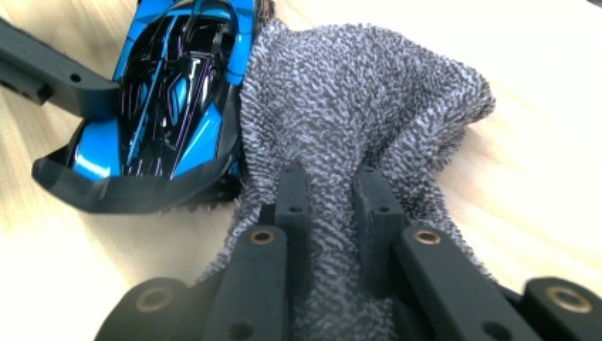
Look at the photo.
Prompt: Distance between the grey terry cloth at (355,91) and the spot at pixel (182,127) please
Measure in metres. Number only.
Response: 0.062

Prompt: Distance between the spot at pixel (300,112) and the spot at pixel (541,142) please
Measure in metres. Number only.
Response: 0.109

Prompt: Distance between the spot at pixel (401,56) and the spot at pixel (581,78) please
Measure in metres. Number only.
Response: 0.110

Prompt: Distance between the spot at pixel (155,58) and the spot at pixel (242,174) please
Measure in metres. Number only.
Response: 0.063

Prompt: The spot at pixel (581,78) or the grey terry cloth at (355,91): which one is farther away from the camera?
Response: spot at pixel (581,78)

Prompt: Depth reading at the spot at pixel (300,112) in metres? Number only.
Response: 0.089

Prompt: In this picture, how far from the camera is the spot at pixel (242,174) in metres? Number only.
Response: 0.098

